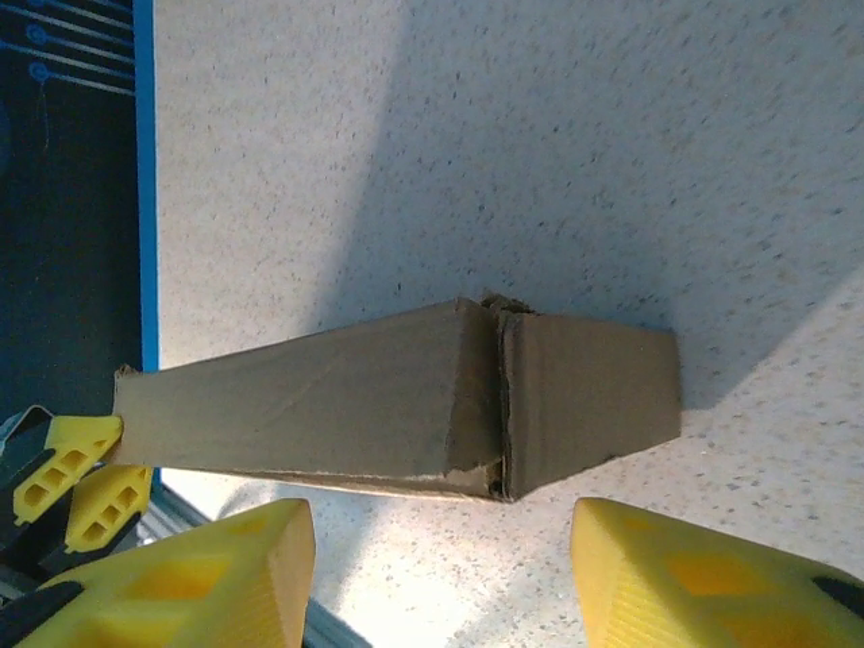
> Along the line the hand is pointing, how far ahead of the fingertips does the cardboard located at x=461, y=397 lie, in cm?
4 cm.
